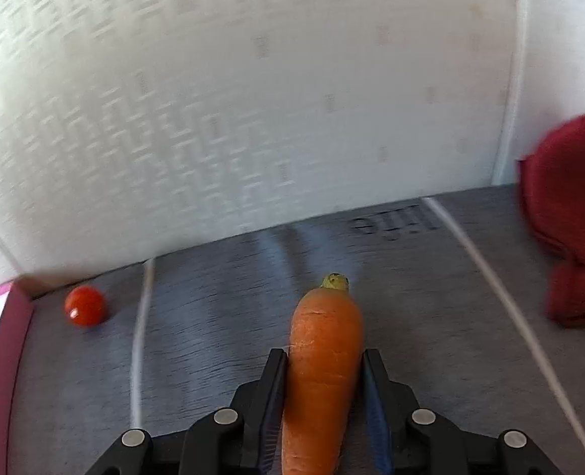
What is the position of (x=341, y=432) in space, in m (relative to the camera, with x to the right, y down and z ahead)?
(0.016, 0.069, 0.094)

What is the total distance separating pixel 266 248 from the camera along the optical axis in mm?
187

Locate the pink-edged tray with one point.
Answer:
(3, 377)

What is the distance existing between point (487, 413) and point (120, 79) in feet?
0.750

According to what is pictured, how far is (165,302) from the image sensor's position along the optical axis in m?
0.170

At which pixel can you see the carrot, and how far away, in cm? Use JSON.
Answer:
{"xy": [320, 407], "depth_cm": 9.5}

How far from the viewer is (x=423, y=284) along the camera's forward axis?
0.147 meters

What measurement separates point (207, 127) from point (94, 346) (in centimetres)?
14.2

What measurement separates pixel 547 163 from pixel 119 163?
257mm

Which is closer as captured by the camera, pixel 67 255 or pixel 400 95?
pixel 400 95

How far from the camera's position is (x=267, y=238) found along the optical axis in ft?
0.634

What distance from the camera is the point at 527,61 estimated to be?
14.2 centimetres

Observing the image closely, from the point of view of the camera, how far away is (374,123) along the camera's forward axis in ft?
0.552

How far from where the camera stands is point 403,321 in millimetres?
133

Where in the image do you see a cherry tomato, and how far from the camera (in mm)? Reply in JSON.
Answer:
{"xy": [84, 306], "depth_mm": 153}

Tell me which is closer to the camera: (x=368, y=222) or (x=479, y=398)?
(x=479, y=398)

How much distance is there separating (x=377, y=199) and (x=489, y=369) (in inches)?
5.11

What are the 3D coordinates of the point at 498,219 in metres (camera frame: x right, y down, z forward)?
(0.136, -0.016, 0.175)

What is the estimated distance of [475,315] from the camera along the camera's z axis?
128mm

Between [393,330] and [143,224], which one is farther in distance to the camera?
[143,224]

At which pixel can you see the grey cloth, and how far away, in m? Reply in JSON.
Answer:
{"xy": [431, 327], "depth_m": 0.128}
